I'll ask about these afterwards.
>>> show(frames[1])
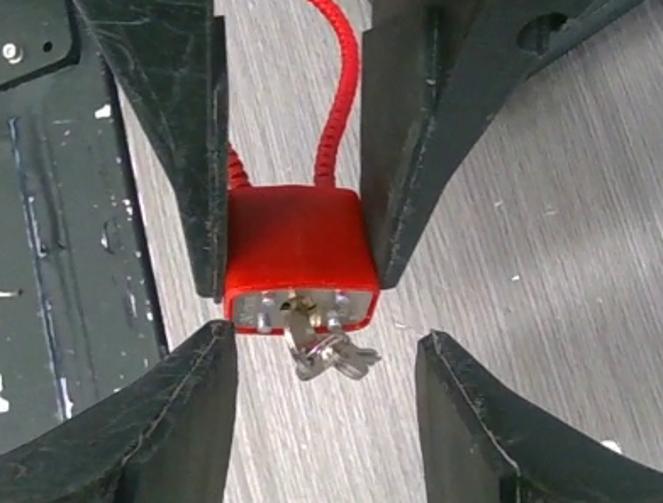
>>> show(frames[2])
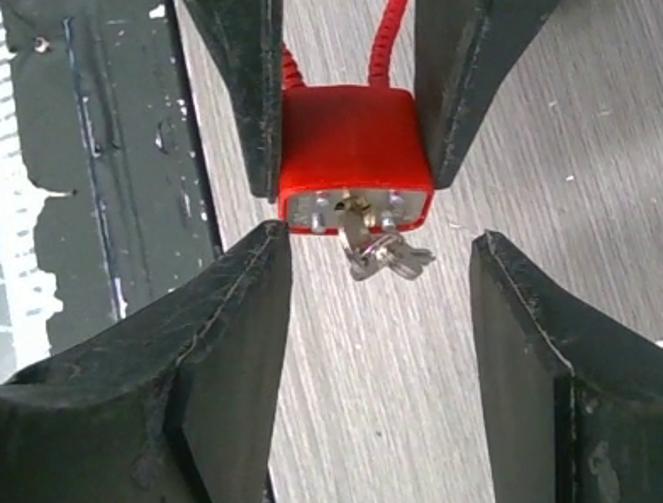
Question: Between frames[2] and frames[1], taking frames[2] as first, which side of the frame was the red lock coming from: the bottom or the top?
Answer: the top

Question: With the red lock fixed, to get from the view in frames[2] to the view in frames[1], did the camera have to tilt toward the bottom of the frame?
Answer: no

